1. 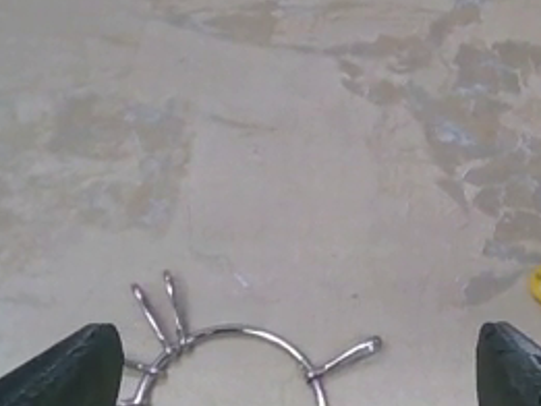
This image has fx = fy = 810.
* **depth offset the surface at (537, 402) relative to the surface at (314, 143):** -32 cm
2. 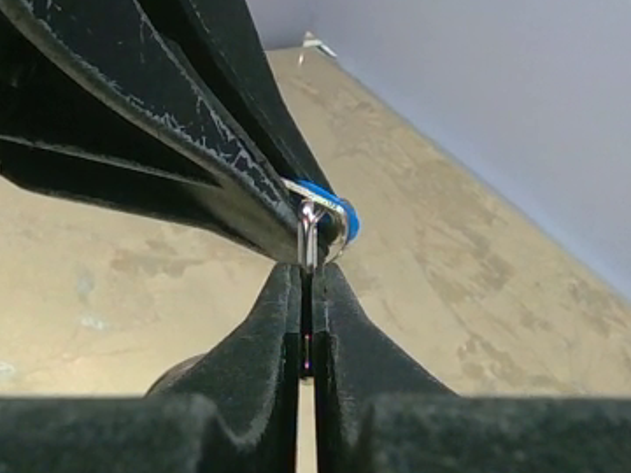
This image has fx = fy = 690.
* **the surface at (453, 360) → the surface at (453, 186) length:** 25 cm
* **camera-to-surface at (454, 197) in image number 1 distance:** 41 cm
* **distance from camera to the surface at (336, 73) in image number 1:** 45 cm
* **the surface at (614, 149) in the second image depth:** 68 cm
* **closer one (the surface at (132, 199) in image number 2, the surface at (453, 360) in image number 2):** the surface at (132, 199) in image number 2
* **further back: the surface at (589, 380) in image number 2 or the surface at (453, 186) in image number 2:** the surface at (453, 186) in image number 2
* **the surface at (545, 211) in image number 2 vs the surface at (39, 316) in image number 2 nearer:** the surface at (39, 316) in image number 2
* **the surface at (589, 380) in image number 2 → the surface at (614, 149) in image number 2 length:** 24 cm
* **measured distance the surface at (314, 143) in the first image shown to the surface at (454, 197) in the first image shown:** 8 cm
